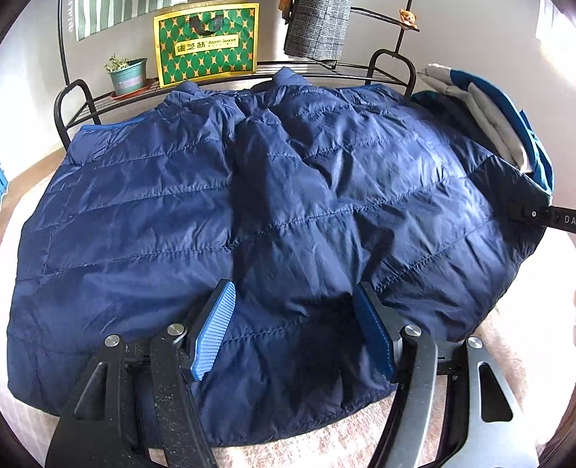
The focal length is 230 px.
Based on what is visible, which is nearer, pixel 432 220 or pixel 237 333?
pixel 237 333

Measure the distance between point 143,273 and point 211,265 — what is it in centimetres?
4.6

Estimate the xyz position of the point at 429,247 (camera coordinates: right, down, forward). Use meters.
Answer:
(0.093, 0.010, 0.131)

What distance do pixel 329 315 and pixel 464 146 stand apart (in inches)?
10.28

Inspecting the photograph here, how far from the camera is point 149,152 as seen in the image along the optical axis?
0.595 feet

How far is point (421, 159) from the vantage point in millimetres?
176

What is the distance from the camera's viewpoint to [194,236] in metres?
0.139

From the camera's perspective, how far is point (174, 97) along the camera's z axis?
0.255 m

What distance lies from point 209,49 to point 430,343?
0.810 meters

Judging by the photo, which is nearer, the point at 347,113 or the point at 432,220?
the point at 432,220

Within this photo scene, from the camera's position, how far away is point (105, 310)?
0.105 meters

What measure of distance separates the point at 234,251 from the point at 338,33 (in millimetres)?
819

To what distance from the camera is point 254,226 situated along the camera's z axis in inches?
5.50

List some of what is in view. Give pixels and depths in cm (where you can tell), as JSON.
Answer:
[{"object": "green-and-yellow bag", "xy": [206, 44], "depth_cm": 49.1}, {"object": "black metal rack", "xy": [77, 102]}, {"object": "navy quilted puffer jacket", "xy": [252, 214], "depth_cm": 14.4}, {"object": "potted plant", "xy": [128, 75], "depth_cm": 48.3}]

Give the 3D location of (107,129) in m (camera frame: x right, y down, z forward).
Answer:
(-0.247, -0.138, 0.215)

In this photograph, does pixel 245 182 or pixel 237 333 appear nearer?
pixel 237 333

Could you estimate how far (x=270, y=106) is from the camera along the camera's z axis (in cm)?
21.8

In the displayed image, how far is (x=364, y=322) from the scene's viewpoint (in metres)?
0.095
